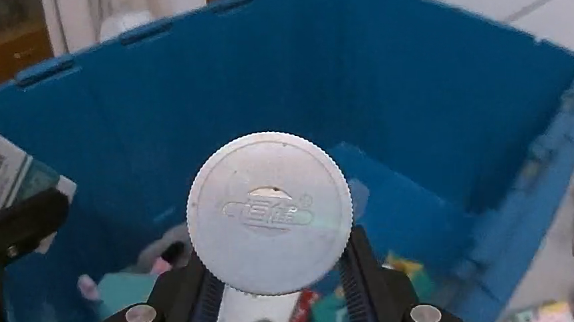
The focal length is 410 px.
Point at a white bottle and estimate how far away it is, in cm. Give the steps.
Pixel: (270, 214)
Opposite edges: (186, 214), (352, 214)
Size in the image = 352 - 186 = 166 px
Real size ≈ 3.6 cm
Distance = focal length × real size / size in the image = 410 × 3.6 / 166 = 8.9 cm
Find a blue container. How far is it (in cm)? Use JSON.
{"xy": [425, 101], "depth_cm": 57.2}
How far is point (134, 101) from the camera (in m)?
0.429
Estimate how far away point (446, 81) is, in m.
0.535
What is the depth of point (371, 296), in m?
0.085
